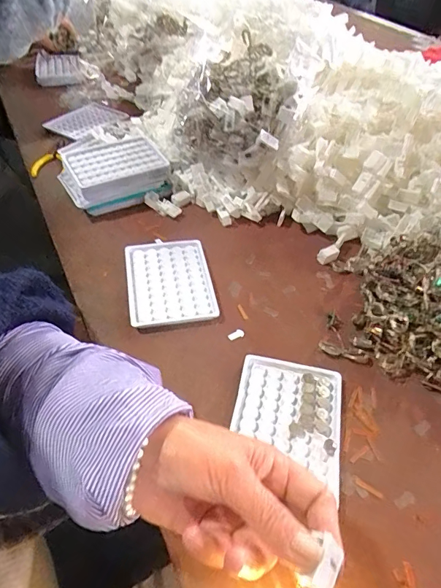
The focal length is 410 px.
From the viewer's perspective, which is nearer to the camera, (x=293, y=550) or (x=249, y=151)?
(x=293, y=550)

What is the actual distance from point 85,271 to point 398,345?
0.366m

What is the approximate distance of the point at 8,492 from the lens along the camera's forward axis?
0.276 m

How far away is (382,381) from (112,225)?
15.56 inches

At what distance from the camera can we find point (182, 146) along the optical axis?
24.39 inches

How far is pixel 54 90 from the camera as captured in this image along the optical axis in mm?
919

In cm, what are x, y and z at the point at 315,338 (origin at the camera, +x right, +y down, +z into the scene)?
(10.1, 4.8, 43.7)

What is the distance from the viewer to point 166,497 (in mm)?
252

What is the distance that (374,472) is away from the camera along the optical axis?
34.2cm

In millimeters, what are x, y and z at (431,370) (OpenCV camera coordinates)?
(207, 76, 401)

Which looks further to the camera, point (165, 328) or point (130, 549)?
point (130, 549)

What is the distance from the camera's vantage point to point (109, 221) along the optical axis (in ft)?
1.877

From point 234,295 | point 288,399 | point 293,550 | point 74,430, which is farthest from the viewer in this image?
point 234,295

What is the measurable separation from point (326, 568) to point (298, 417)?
0.158 metres

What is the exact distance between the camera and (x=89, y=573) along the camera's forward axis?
496mm

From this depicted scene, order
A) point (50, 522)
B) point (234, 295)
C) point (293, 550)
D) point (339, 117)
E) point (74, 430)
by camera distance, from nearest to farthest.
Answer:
1. point (293, 550)
2. point (74, 430)
3. point (50, 522)
4. point (234, 295)
5. point (339, 117)

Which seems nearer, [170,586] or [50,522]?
[50,522]

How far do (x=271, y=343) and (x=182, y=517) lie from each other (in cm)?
21.1

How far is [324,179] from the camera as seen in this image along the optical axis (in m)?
0.542

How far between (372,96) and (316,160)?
0.156 meters

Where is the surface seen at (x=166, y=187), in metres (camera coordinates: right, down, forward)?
(-0.083, -0.162, 0.621)

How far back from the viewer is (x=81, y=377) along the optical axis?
0.285 meters

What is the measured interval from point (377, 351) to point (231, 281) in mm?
184
